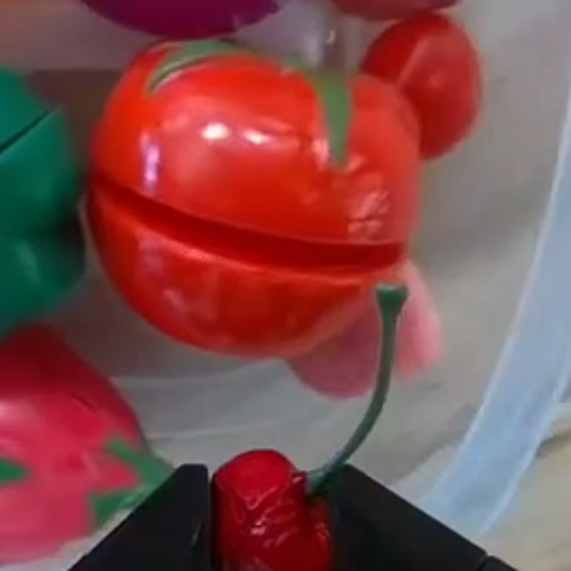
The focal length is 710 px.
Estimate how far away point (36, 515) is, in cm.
13.2
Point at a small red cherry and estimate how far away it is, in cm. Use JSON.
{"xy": [274, 548], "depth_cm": 9.4}
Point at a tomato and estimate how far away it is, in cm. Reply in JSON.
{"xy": [423, 57], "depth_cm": 11.6}
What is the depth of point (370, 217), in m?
0.10
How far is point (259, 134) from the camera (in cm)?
9.7
